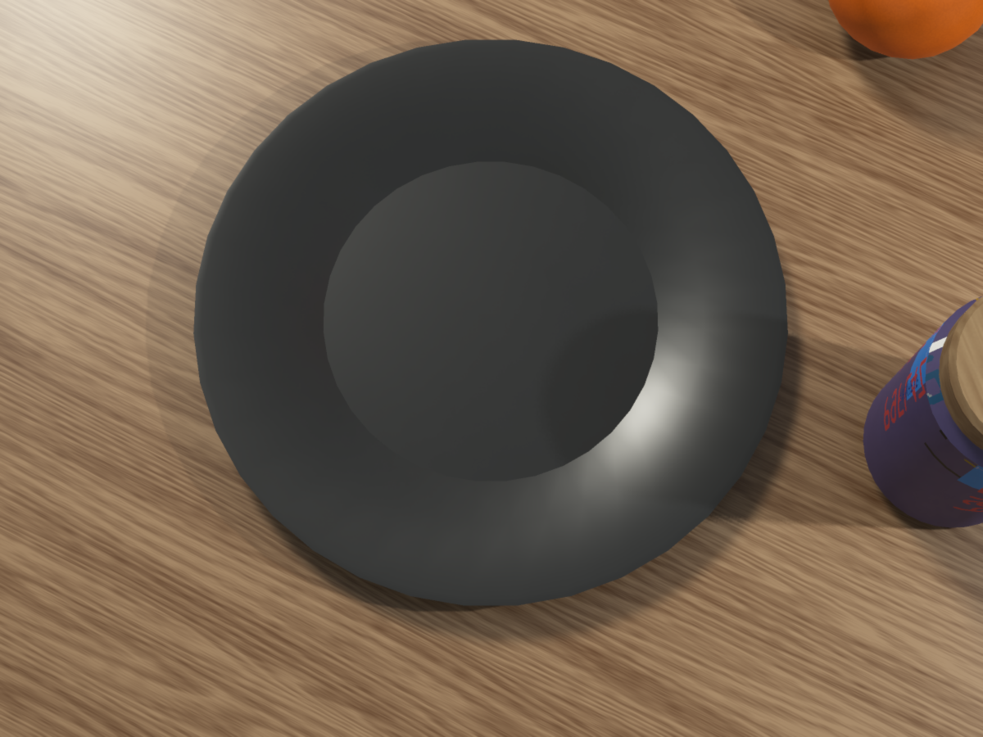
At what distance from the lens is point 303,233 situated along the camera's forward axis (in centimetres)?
62.9

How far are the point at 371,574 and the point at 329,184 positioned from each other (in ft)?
0.519

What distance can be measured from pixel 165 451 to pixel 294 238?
9.7 centimetres

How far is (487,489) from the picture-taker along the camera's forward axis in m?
0.606

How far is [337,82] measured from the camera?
0.641m

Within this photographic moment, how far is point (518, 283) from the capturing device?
0.629 meters

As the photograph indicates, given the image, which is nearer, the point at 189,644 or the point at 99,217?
the point at 189,644

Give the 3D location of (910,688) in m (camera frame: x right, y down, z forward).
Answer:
(0.156, 0.119, 0.591)

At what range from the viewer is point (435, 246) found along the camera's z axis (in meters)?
0.634

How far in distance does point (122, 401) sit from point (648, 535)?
0.211 meters

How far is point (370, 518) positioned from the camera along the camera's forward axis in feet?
1.957

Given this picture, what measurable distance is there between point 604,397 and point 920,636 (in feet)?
0.489

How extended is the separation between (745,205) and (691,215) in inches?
0.85

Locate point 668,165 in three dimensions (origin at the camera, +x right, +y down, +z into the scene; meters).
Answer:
(0.071, -0.081, 0.634)

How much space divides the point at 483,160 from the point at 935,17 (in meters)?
0.184

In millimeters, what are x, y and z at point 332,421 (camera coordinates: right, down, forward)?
(-61, 20, 612)

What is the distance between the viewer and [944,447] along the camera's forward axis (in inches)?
20.63

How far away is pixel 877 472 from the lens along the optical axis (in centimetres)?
59.8

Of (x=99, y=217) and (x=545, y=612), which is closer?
(x=545, y=612)

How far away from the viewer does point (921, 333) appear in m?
0.628
